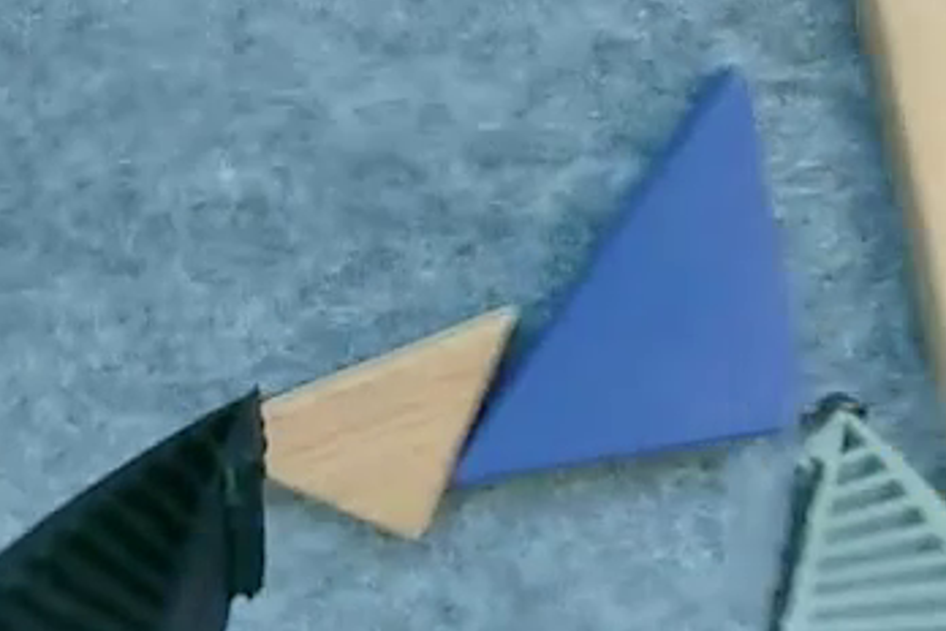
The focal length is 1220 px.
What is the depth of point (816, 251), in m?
0.161
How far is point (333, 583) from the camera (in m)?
0.175
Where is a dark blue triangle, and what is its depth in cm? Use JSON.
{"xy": [667, 352], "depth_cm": 15.5}
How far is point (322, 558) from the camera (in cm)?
17.5
